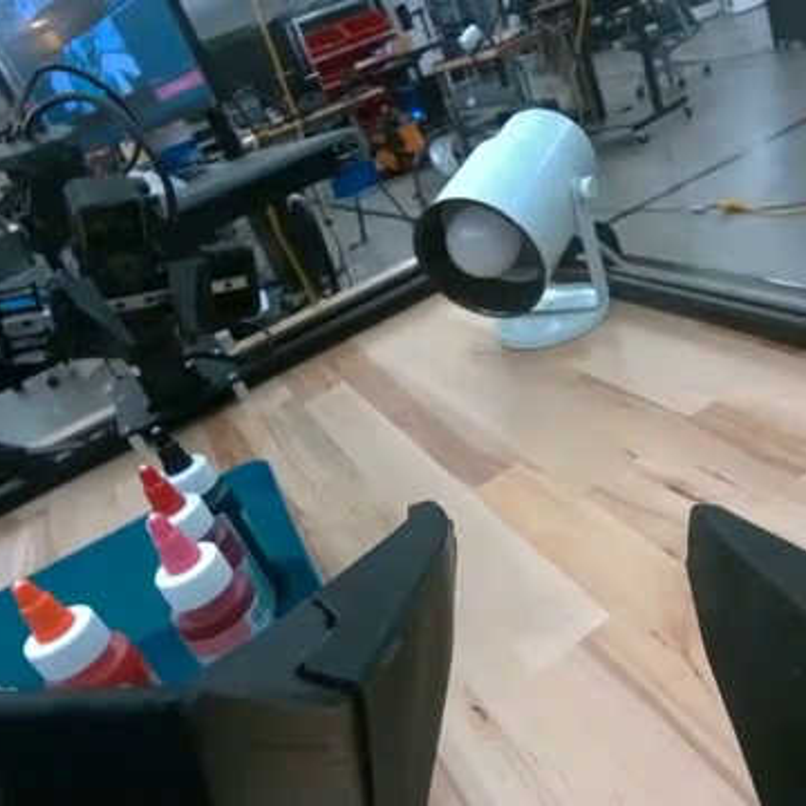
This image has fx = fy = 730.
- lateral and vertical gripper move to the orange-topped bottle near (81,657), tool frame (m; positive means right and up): (-0.17, -0.13)
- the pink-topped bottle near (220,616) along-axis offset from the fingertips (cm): 15
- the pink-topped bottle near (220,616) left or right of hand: left
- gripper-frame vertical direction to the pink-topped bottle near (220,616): down
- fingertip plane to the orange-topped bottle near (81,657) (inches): 5
